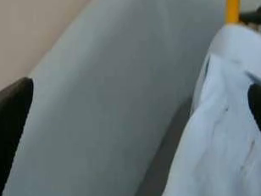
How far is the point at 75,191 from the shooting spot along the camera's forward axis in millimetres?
627

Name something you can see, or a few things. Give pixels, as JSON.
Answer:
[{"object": "shirt", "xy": [246, 183]}]

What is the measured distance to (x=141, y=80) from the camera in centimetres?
77.8

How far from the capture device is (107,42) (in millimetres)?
676

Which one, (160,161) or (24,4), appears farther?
(160,161)

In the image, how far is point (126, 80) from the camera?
73.1 cm

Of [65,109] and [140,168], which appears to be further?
[140,168]

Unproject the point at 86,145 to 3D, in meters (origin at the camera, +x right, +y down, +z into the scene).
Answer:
(-0.103, 0.083, 0.641)

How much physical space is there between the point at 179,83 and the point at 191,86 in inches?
1.82

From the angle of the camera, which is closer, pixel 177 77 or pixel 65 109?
pixel 65 109

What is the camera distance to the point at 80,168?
0.632m

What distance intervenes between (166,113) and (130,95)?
20.1 centimetres

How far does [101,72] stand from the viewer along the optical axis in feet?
2.169

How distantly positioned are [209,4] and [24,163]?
0.542 metres

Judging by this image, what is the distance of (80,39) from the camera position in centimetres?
63.7

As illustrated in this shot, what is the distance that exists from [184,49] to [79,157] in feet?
1.343

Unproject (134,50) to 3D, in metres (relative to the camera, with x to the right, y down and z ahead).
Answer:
(0.010, -0.096, 0.746)

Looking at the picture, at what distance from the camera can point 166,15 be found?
2.676ft
